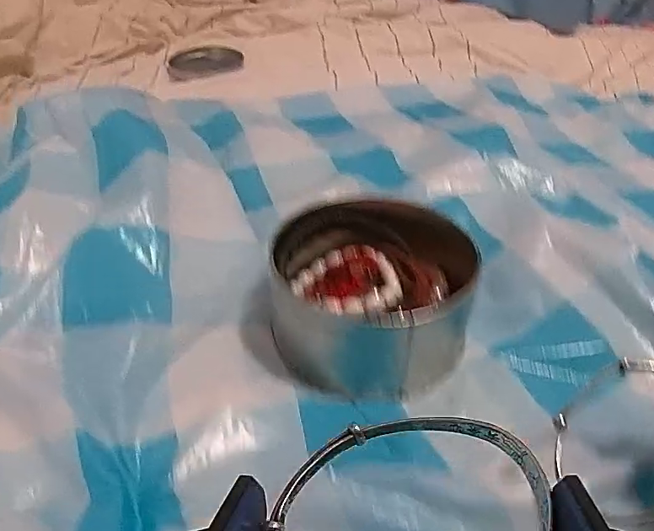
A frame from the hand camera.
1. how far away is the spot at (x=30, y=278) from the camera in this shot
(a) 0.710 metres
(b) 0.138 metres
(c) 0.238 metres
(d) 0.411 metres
c
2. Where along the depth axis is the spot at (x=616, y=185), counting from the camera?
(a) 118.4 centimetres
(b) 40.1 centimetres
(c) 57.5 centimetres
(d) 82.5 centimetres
b
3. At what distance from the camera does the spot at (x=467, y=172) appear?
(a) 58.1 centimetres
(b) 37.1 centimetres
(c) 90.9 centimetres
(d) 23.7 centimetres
b
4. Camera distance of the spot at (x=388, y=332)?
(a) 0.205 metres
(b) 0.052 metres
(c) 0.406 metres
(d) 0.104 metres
a
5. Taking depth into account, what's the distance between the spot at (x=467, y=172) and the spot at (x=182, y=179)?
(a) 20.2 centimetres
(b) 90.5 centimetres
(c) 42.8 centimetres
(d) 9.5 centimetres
a
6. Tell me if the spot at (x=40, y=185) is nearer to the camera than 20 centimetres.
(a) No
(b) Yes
a
